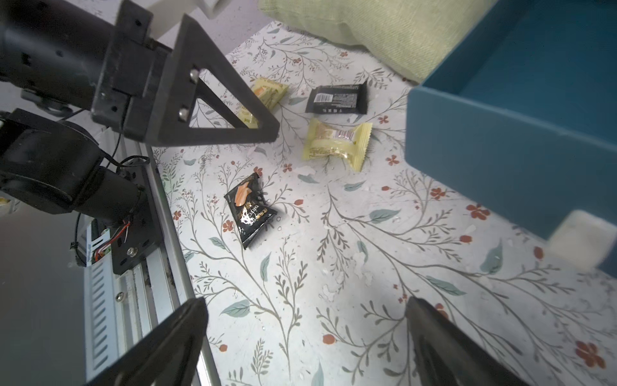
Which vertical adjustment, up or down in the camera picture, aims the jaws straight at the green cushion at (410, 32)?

up

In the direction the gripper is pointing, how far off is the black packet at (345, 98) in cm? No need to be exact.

about 27 centimeters

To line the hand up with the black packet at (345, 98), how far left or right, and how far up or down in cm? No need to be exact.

right by 5 centimeters, then up by 6 centimeters

